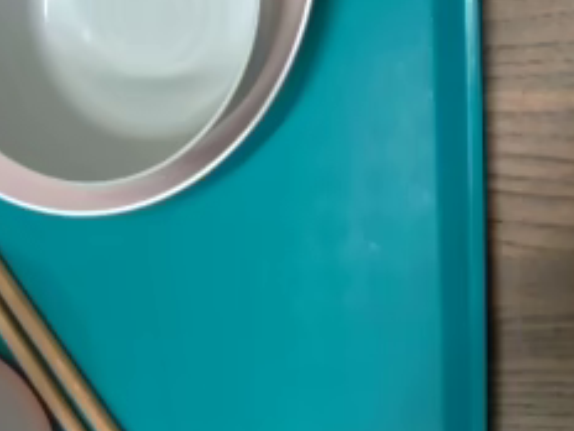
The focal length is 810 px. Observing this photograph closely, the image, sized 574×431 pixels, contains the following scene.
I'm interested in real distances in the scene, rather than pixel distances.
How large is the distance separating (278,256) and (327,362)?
0.043 m

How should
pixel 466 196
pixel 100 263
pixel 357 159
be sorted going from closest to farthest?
pixel 466 196 < pixel 357 159 < pixel 100 263

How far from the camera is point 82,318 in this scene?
1.079 ft

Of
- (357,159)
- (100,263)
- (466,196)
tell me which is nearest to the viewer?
(466,196)

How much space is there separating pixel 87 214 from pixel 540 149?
15.9 cm

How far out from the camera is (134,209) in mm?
287

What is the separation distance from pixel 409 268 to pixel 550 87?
77 mm

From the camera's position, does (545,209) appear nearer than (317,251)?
Yes

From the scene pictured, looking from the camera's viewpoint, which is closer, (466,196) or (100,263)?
(466,196)

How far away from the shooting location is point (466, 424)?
0.892 feet

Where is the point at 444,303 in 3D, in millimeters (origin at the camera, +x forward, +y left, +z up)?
(275, -55, -31)

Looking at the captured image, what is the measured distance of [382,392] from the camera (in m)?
0.288

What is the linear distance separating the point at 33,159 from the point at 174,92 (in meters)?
0.054

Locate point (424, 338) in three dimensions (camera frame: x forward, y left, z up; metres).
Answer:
(0.279, -0.049, -0.043)

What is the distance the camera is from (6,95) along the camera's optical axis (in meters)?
0.290

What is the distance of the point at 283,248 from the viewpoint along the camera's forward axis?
0.294m

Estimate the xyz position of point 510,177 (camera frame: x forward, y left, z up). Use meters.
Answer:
(0.264, -0.075, 0.013)

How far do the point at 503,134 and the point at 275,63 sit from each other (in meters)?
0.079

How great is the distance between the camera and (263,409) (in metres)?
0.305

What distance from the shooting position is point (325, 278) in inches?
11.38

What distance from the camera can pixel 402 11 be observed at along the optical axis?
0.267m

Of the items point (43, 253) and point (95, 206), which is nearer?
point (95, 206)
